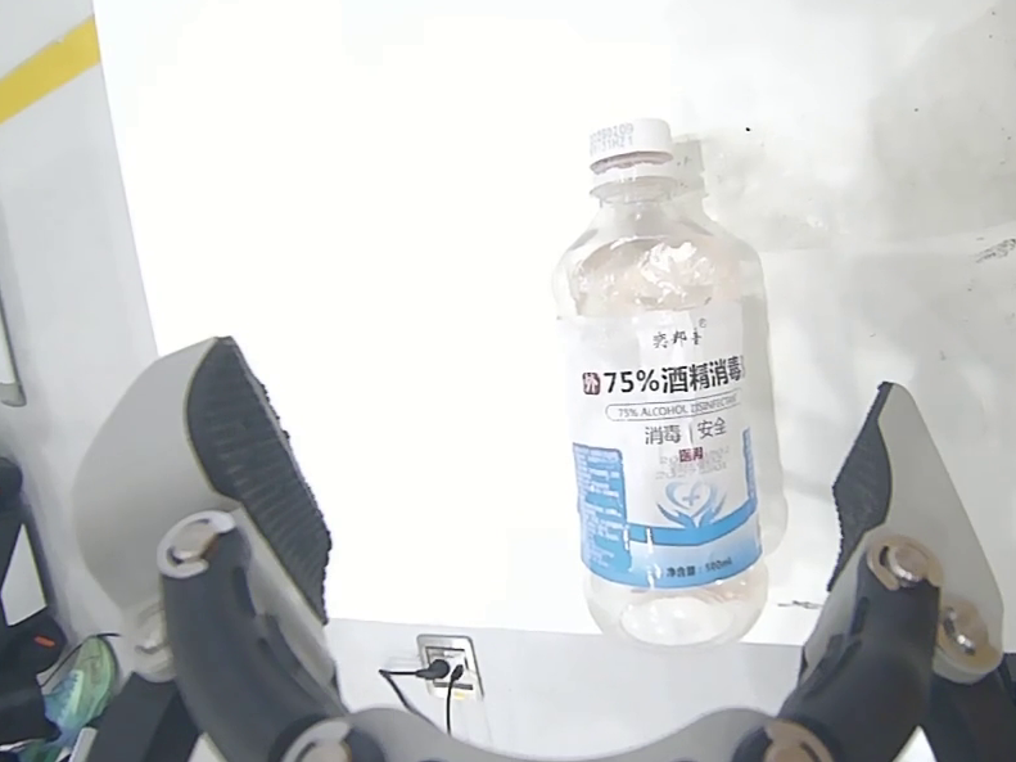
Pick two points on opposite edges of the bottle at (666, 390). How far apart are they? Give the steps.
True span ≈ 17.3 cm
Opposite edges: (646, 120), (685, 645)
Span in the image = √((685 - 646)² + (645 - 120)²) = 526 px
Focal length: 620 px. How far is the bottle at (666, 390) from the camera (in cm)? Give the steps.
Distance from the camera = focal length · true span / span in the image = 620 · 17.3 / 526 = 20.4 cm
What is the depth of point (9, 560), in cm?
137.5
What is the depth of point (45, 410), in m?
1.387
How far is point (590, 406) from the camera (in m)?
0.203
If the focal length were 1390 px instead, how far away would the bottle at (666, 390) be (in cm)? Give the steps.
Distance from the camera = focal length · true span / span in the image = 1390 · 17.3 / 526 = 45.7 cm
